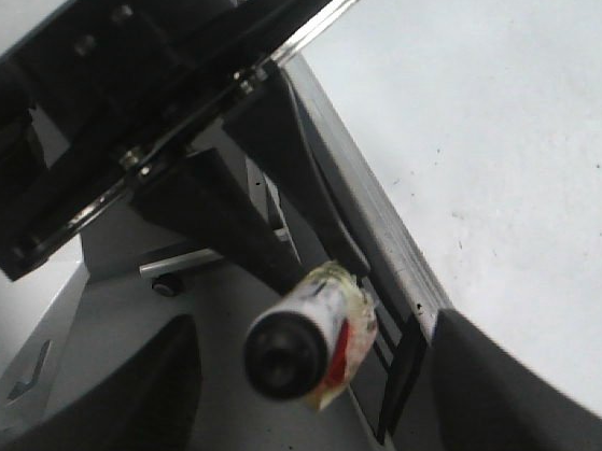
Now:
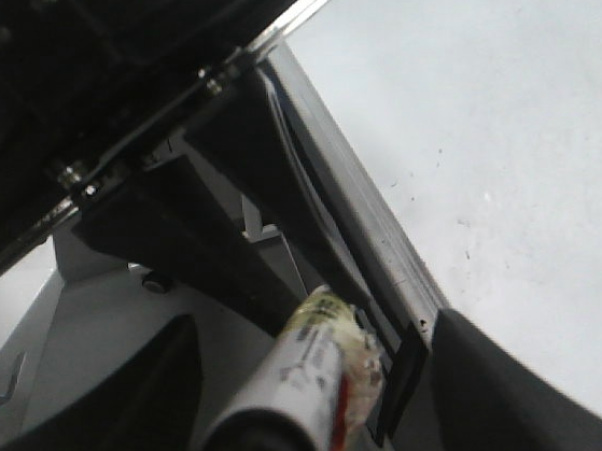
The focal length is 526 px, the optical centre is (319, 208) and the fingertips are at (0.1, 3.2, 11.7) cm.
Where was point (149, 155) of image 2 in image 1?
[189, 145]
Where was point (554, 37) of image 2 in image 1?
[541, 46]
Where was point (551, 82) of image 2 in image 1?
[538, 87]
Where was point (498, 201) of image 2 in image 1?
[488, 196]
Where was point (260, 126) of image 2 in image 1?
[280, 118]
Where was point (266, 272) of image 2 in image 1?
[282, 248]
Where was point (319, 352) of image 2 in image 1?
[328, 292]
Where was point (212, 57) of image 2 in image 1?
[244, 63]
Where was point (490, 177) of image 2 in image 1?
[482, 173]
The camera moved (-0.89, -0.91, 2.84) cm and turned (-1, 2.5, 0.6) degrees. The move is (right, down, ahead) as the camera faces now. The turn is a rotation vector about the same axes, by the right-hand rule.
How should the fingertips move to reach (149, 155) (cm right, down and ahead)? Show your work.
In image 1: (189, 145)
Lens distortion: small
Without the rotation = (189, 145) rotated by (1, -2.5, -0.6) degrees = (163, 136)
Parallax in y = 136 - 155 = -19 px
Pixels from centre = 136 - 208 = -72 px
Depth = (focal length * move down - pixels from centre * move ahead) / parallax = (526 * (-0.91) - (-72) * 2.84) / (-19) = (-478.66 - (-204.48)) / (-19) = -274.18 / (-19) = 14.4 cm
Right of the camera = (x - centre x) * depth / focal length = (149 - 319) * 14.4 / 526 = -4.7 cm
Down from the camera = (y - centre y) * depth / focal length = (155 - 208) * 14.4 / 526 = -1.5 cm
Offset = (right, down, depth) - fingertips = (-4.7, -1.5, 14.4) - (0.1, 3.2, 11.7) = (-4.8, -4.7, 2.7) cm
Between the fingers? no
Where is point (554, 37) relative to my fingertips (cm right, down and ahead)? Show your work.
In image 1: (541, 46)
Lens distortion: small
Without the rotation = (541, 46) rotated by (1, -2.5, -0.6) degrees = (514, 37)
Parallax in x = 514 - 554 = -40 px
Pixels from centre = 514 - 319 = 195 px
Depth = (focal length * move right - pixels from centre * move ahead) / parallax = (526 * (-0.89) - 195 * 2.84) / (-40) = (-468.14 - 553.8) / (-40) = -1021.94 / (-40) = 25.5 cm
Right of the camera ≈ 11.2 cm
Down from the camera ≈ -8.2 cm
Offset = (right, down, depth) - fingertips = (11.2, -8.2, 25.5) - (0.1, 3.2, 11.7) = (11.1, -11.4, 13.8) cm
Between the fingers? no
